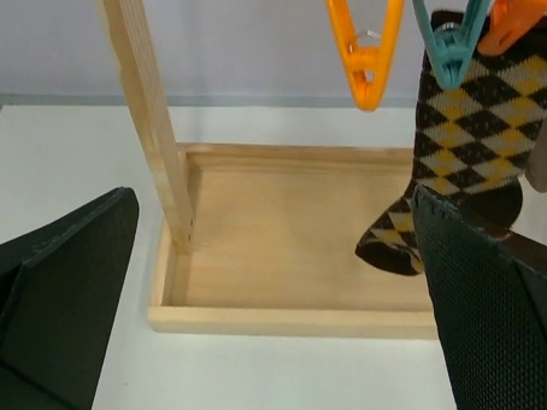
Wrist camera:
Which half of the picture would contain the sock at (x=478, y=128), right or left, after a flip that keeps the left and right edges where they are? Right.
A crop window starts centred on the image; to move it farther from the teal clip at (x=451, y=46), should it slide left or right? Left.
If the photo were flipped upside down, which of the teal clip at (x=451, y=46) or the sock at (x=478, y=128) would end up nearer the top edge? The sock.
Hooking the teal clip at (x=451, y=46) and towing it leftward across the picture would take it which way, away from the centre or toward the centre? Toward the centre.
